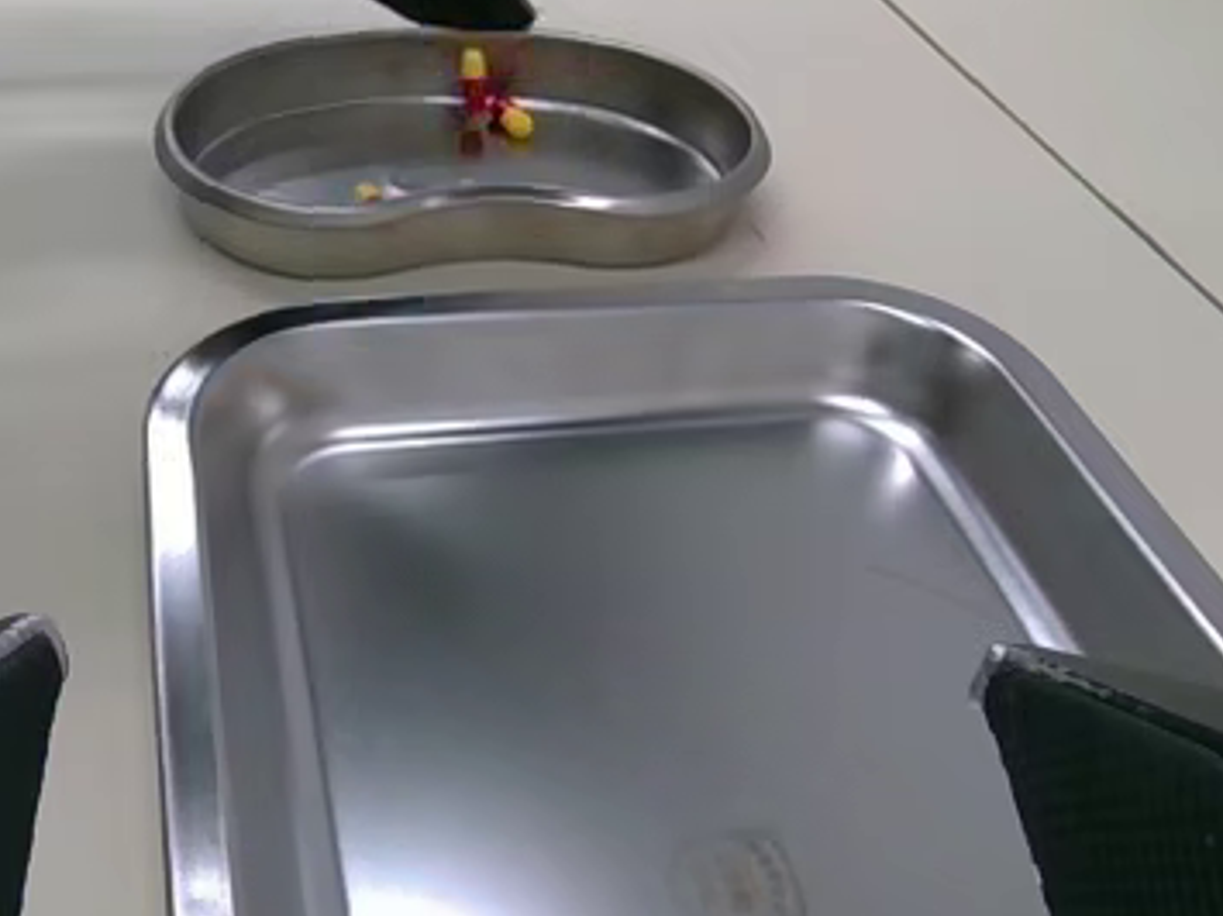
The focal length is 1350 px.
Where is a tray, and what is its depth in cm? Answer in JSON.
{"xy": [642, 160], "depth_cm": 41.2}
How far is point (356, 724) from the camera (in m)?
0.26
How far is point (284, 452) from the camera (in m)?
0.31
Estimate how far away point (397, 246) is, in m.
0.36
